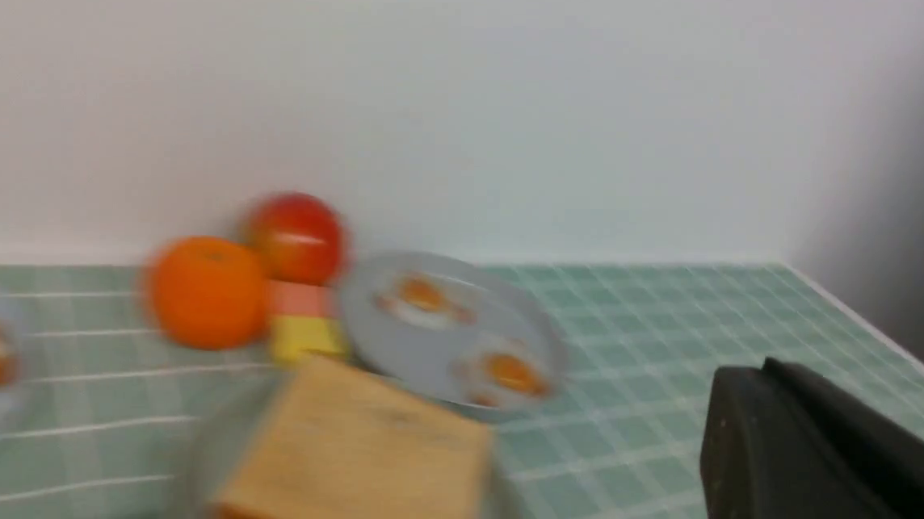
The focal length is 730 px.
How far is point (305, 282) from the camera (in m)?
0.508
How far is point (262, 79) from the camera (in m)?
0.489
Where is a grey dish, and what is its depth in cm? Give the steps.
Position in the image: (426, 348)
Edges: (339, 285), (563, 378)
Size in pixels = sqrt((563 - 339)^2 + (378 - 285)^2) = 243 px
Actual size: about 18.1 cm
Depth = focal length * actual size / size in pixels = 730 * 18.1 / 243 = 54.4 cm
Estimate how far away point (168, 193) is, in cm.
50.3
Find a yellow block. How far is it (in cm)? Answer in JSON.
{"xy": [303, 334], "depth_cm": 45.2}
